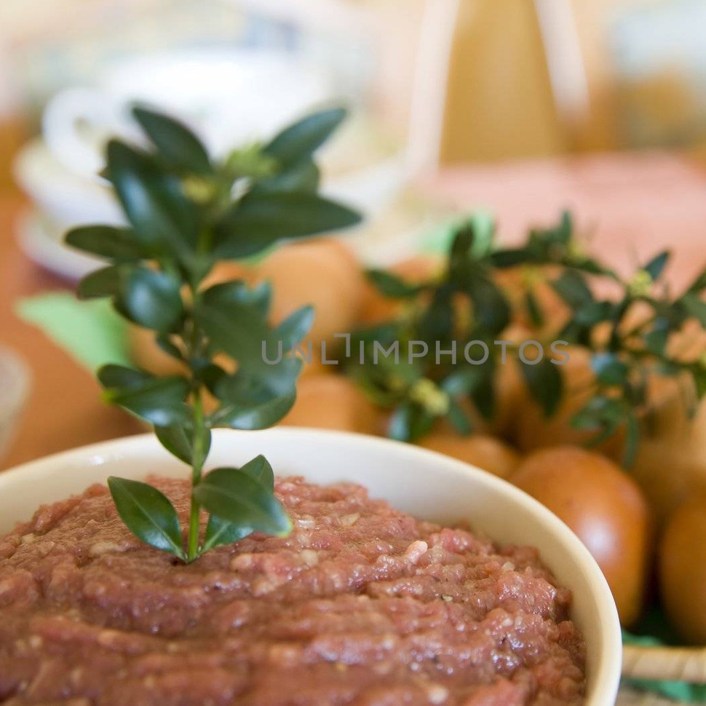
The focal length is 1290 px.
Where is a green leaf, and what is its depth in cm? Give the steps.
Pixel: (277, 220)
Edge pixels: (216, 233), (352, 210)
Size in pixels = sqrt((352 - 216)^2 + (233 - 210)^2) = 138 px
True size: about 2.5 cm
Depth = focal length * true size / size in pixels = 1290 * 2.5 / 138 = 23.4 cm
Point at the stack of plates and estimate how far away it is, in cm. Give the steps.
Pixel: (101, 206)
Edge pixels: (21, 219), (400, 190)
Size in pixels = sqrt((400 - 21)^2 + (219 - 190)^2) = 380 px
True size: about 14.5 cm
Depth = focal length * true size / size in pixels = 1290 * 14.5 / 380 = 49.2 cm
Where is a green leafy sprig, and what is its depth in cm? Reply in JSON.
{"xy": [589, 324], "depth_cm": 33.5}
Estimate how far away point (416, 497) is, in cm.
29.7
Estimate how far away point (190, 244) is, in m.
0.235
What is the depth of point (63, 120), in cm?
46.8
